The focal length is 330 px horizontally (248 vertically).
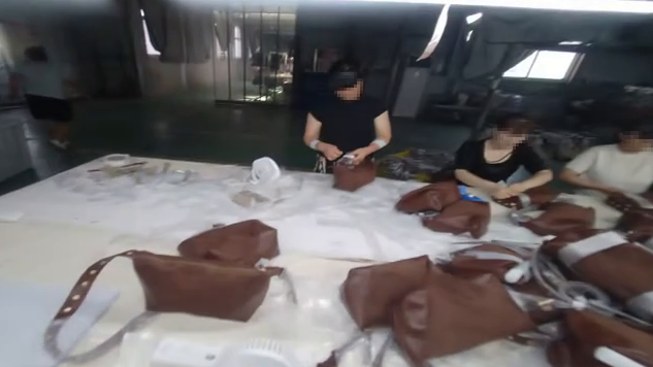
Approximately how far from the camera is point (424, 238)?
1.29 meters

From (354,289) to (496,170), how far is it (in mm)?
1573

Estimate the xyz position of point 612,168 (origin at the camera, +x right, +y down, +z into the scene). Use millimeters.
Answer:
(1751, -125, 2172)

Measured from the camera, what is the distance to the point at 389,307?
2.837 feet

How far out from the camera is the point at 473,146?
221.9 centimetres

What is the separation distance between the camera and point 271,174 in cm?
155.3

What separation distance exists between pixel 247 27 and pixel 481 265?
8.87 meters

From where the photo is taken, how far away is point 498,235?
4.538ft

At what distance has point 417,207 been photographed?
1.46 meters

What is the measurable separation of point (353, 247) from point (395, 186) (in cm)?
81.1

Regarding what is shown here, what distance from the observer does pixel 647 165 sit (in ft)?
6.90

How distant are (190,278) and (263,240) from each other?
297 millimetres

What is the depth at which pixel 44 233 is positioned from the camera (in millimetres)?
1049

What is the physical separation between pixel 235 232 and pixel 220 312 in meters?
0.33

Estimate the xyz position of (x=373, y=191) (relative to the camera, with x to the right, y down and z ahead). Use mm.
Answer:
(234, 54, 1705)

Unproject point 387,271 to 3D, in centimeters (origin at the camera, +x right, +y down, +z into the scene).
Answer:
(16.5, 32.6, 93.7)

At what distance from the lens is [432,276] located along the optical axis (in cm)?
96.9
